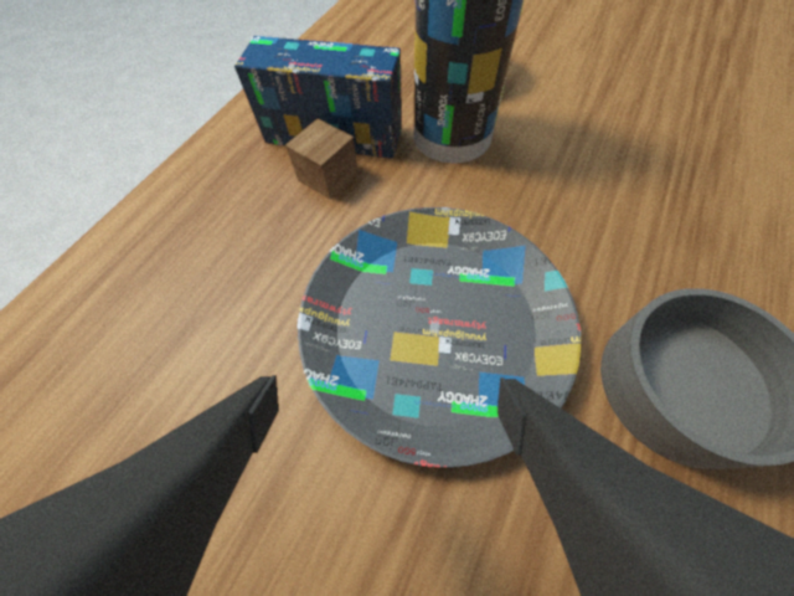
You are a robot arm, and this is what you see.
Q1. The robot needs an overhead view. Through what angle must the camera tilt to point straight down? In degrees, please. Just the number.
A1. 28

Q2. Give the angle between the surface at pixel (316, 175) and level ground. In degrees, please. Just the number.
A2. 90

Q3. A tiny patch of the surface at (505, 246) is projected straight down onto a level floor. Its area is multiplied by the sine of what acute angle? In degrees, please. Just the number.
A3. 56

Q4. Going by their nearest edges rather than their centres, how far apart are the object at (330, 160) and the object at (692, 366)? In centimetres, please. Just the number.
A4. 20.4

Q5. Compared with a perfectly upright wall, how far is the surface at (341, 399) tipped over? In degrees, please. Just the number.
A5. 56

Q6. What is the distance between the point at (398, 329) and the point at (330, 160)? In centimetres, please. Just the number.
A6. 12.3

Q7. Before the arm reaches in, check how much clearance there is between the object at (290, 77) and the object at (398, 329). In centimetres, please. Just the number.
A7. 6.5

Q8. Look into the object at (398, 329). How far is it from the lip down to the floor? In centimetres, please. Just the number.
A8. 1.3

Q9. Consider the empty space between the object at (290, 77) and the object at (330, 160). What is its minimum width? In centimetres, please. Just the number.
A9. 0.5

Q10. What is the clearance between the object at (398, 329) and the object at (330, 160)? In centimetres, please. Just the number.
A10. 4.6

